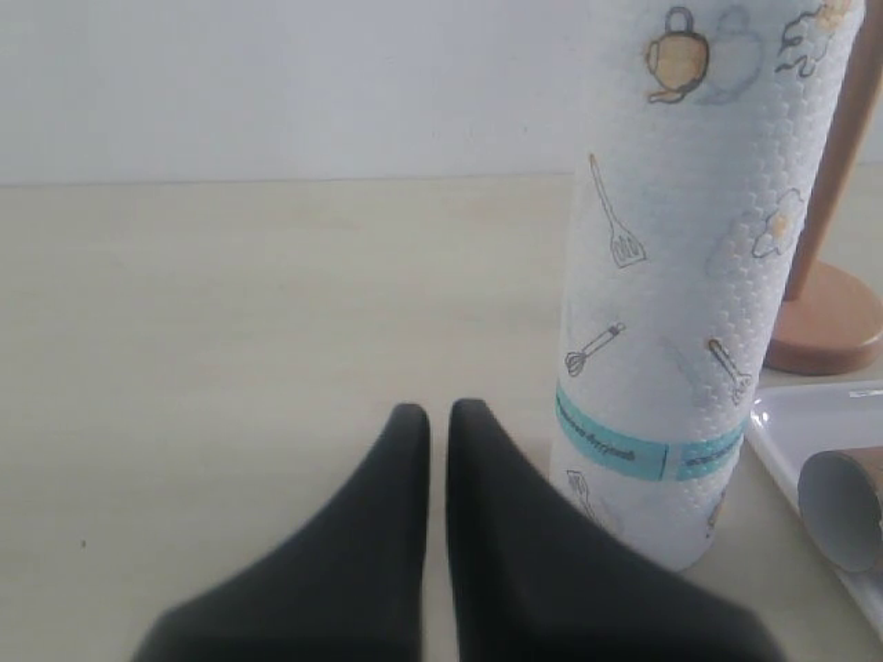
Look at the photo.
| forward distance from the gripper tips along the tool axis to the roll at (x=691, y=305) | 111mm. |
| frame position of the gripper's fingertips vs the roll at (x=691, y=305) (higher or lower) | Lower. |
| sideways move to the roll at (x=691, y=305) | Right: 82mm. |
